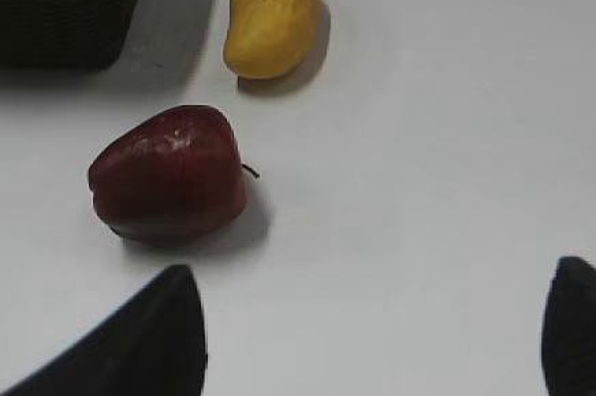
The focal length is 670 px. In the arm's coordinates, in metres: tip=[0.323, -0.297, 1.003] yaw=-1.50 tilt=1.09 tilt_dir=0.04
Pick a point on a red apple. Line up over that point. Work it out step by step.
Red apple: pixel (168, 183)
Going straight down, the gripper lands: below the picture
Error right in the picture ~ -0.091 m
Error up in the picture ~ 0.155 m
Picture right, in the arm's axes = (cos(yaw), sin(yaw)) = (cos(-1.50), sin(-1.50)) = (0.071, -0.997)
Picture up, in the arm's axes = (-sin(yaw), cos(yaw)) = (0.997, 0.071)
Move = error right * picture right + error up * picture up = -0.091 * (0.071, -0.997) + 0.155 * (0.997, 0.071) = (0.148, 0.102) m
New position = tip + move = (0.323, -0.297) + (0.148, 0.102) = (0.471, -0.195) m
Distance to move = sqrt(0.148**2 + 0.102**2) = 0.180 m
Already lined up (within 0.02 m)? 0.180 >= 0.02, so no
